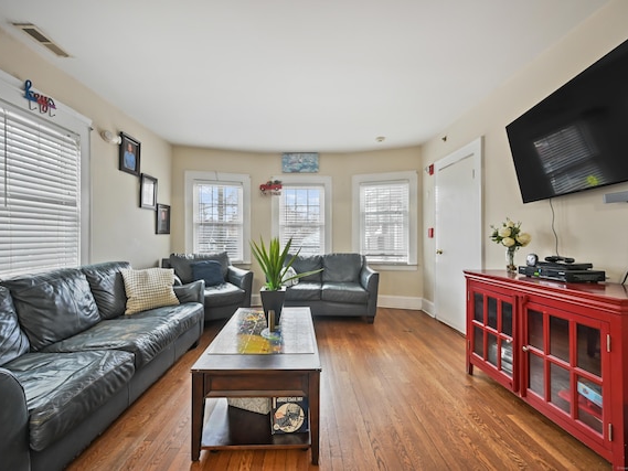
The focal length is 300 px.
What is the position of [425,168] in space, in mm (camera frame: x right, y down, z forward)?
(1630, -992, 4439)

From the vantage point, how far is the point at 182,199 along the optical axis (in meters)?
4.47

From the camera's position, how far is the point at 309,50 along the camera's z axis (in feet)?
7.15

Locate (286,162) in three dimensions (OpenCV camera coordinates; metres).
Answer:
(-0.45, -1.16, 4.72)

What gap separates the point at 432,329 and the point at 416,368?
1.20m

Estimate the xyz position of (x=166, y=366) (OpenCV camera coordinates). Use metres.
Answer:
(-1.19, 1.05, 2.33)

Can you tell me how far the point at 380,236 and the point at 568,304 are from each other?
3117 millimetres

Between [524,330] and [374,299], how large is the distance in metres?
2.01

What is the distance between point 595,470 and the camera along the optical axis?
1.48 m

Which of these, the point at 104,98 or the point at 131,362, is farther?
the point at 104,98

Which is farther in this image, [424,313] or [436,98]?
[424,313]

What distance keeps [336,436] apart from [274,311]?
805mm

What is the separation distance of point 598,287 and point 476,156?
1.92 m

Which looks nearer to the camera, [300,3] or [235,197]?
[300,3]

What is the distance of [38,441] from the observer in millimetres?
1151

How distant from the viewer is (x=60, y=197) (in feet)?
7.95

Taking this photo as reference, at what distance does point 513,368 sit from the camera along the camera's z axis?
78.7 inches

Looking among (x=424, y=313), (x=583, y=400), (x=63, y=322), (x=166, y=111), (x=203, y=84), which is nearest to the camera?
(x=583, y=400)

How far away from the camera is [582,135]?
1.85 m

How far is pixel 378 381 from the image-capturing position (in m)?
2.35

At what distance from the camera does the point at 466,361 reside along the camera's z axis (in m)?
2.55

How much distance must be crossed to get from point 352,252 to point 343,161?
4.78ft

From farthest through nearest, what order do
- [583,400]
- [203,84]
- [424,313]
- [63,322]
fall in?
[424,313]
[203,84]
[63,322]
[583,400]
